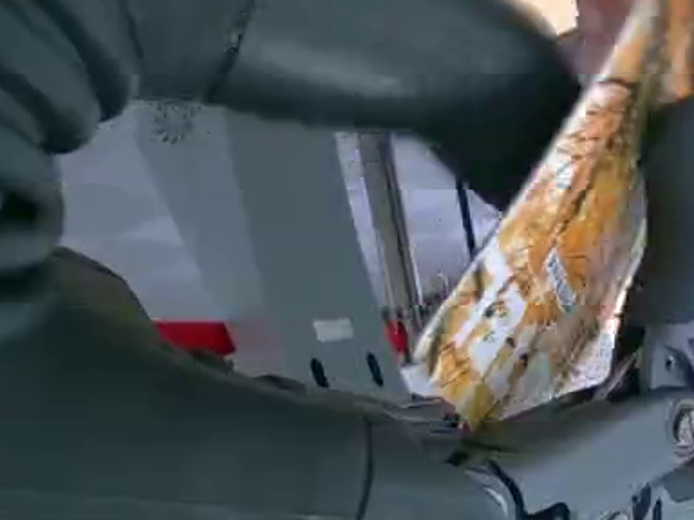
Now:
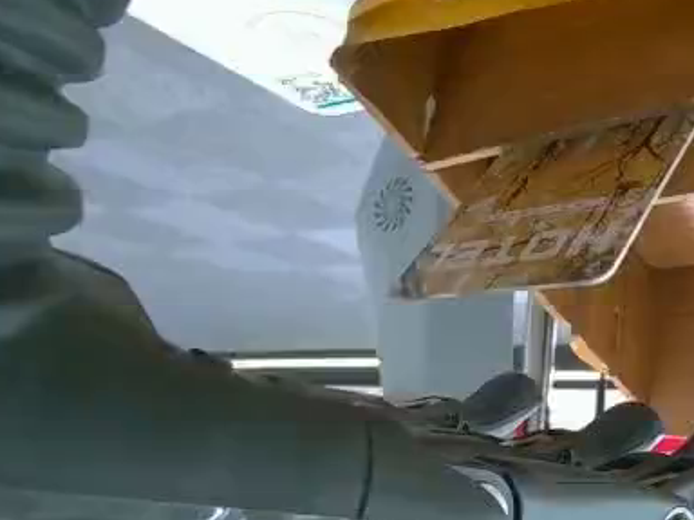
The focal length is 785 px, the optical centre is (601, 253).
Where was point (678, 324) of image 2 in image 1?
out of view
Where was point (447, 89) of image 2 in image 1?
out of view
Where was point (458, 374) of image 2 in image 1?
[300, 274]
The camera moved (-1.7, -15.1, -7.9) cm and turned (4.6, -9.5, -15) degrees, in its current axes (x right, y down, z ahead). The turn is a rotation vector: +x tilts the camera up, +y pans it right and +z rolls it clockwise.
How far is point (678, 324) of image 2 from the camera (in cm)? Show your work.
In image 1: out of view, so can't triangulate
Depth by eye ≈ 27.7 cm
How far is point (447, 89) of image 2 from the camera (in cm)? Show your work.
In image 1: out of view, so can't triangulate
Depth by eye ≈ 19.7 cm
